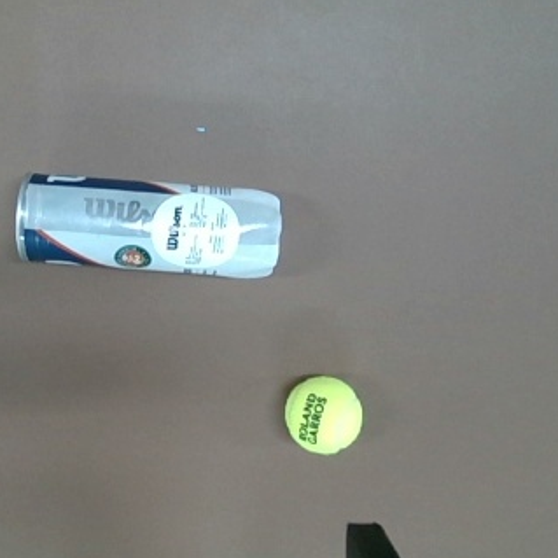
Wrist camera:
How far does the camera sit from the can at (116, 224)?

0.537 meters.

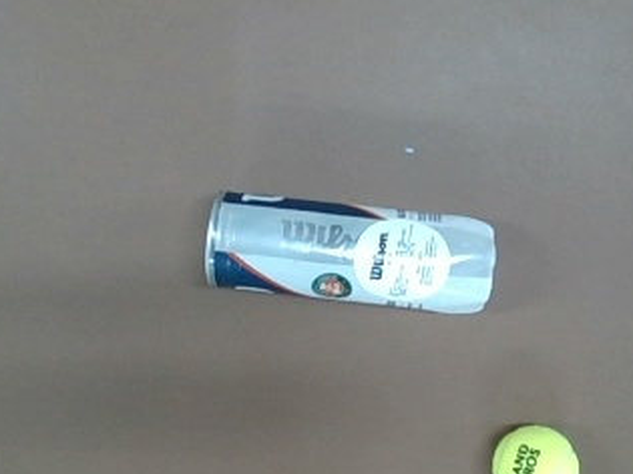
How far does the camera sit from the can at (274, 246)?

0.563 meters.

